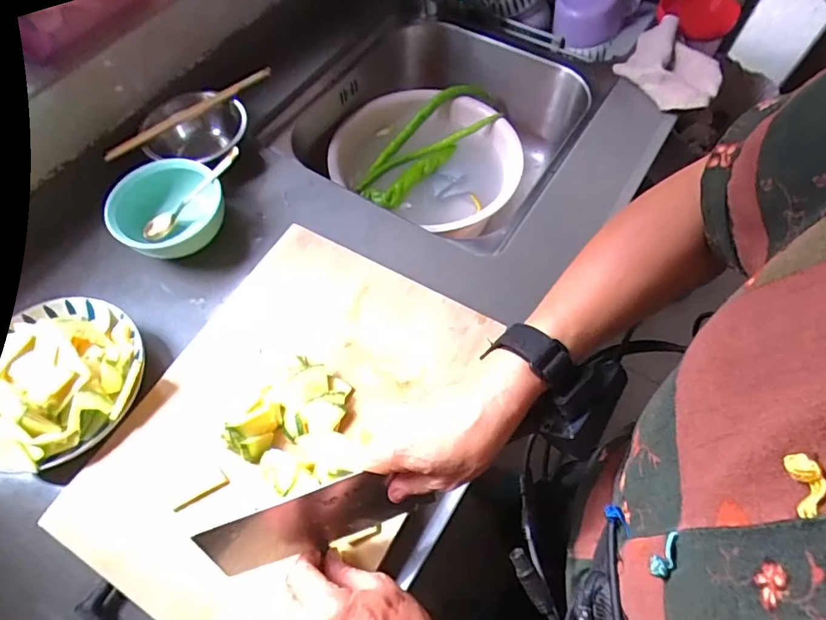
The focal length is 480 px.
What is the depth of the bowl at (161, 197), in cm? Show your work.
Edge pixels: (103, 208), (225, 208)
True size ≈ 14.4 cm
Size in the image = 225 - 103 = 122 px
Distance = focal length · true size / size in the image = 480 · 14.4 / 122 = 56.7 cm
